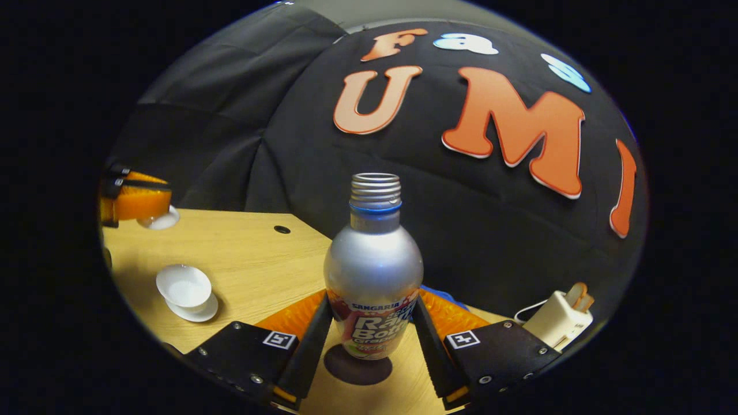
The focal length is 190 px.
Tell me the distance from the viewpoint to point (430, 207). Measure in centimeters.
Roughly 39.8 cm.
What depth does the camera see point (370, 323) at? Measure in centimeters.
About 9.0 cm.
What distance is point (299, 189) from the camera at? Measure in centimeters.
63.2 cm or so.
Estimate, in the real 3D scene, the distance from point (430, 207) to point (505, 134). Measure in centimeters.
roughly 26.2 cm
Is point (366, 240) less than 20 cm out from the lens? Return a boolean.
true
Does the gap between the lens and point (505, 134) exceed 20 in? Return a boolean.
false
